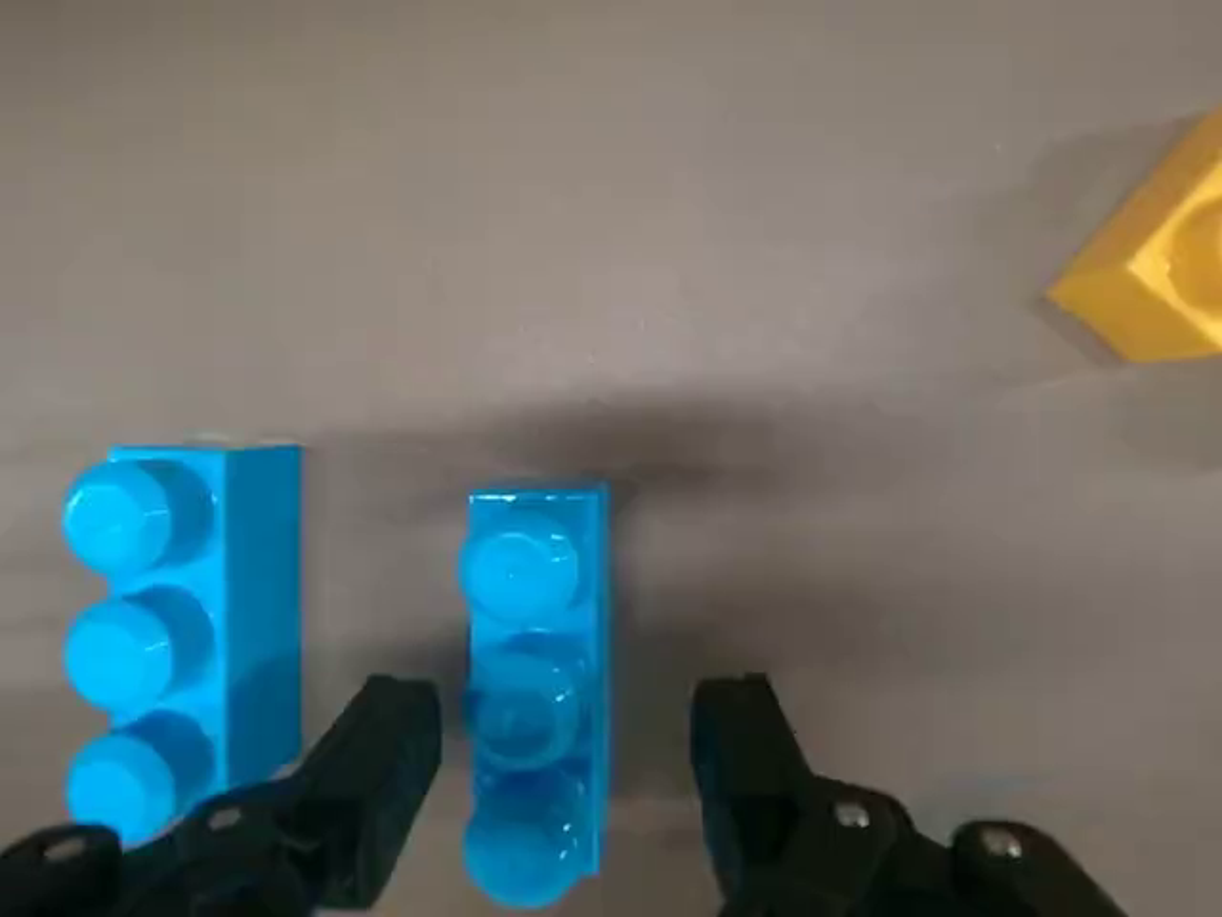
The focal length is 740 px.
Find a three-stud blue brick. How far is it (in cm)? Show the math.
Location: (188, 654)
Endpoints: (65, 645), (298, 644)
Size in the image = √((298 − 65)² + (645 − 644)²) = 233 px
True size ≈ 6.0 cm
Depth = focal length × true size / size in the image = 740 × 6.0 / 233 = 19.1 cm
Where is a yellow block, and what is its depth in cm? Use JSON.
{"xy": [1142, 281], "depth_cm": 16.3}
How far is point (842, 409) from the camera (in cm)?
20.5
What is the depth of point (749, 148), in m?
0.202
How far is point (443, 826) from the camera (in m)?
0.220
